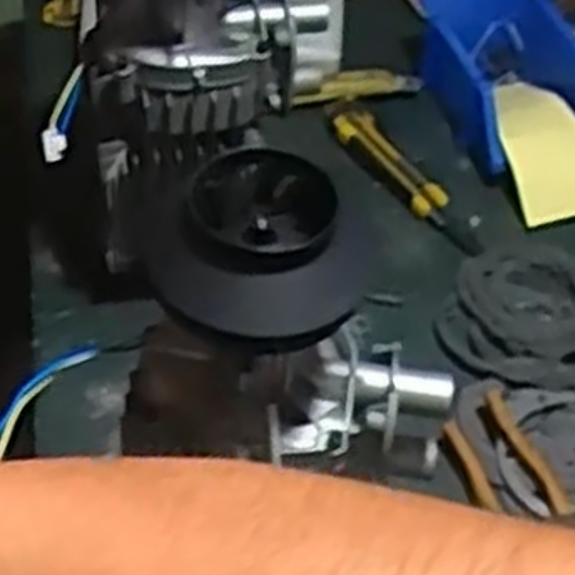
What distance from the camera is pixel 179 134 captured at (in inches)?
32.21

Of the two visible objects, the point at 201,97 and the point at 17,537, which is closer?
the point at 17,537

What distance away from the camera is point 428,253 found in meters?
1.027

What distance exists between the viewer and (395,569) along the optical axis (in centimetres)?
28.3

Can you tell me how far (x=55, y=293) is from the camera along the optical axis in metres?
0.941

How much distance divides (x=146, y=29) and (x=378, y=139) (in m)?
0.327

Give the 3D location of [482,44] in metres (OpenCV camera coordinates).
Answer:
(0.180, -0.225, 1.145)

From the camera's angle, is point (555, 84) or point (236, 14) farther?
point (555, 84)

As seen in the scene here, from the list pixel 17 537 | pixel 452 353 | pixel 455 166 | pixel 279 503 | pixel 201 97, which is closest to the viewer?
pixel 17 537

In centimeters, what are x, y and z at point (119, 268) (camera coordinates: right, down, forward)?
(-12.4, -1.4, 90.7)

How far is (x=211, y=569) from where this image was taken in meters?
0.268

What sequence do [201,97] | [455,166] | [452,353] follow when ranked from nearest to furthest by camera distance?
[201,97] < [452,353] < [455,166]

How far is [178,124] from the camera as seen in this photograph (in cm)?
81.3

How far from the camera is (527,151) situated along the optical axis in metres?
1.057

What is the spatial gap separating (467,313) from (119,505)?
0.702m

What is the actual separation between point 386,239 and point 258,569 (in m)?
0.781

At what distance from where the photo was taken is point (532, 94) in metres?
1.115

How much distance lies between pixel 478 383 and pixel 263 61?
0.929ft

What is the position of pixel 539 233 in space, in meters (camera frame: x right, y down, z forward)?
(0.205, -0.045, 1.024)

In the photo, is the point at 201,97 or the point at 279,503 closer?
the point at 279,503

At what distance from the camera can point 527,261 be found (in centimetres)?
100.8

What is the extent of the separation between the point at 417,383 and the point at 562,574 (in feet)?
1.116
